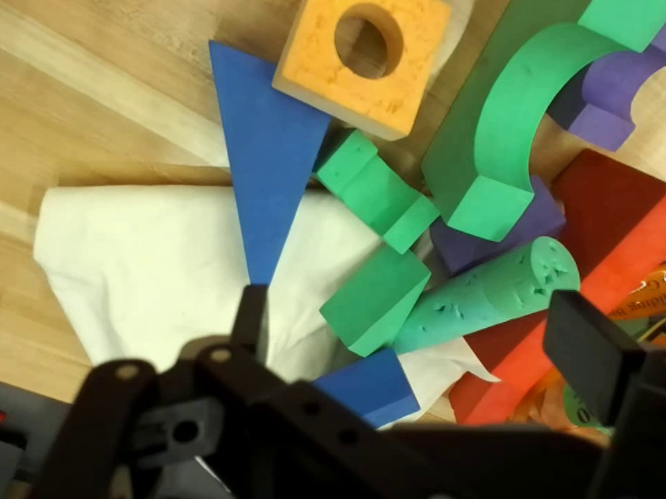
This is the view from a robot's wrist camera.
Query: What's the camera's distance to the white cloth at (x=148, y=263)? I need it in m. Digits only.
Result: 0.342
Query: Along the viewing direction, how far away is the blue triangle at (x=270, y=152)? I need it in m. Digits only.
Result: 0.284
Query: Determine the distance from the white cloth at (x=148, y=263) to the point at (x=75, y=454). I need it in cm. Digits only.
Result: 27.5
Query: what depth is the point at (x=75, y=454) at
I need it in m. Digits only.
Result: 0.081
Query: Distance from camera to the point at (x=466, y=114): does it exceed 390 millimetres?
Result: no
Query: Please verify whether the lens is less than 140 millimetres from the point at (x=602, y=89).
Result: no
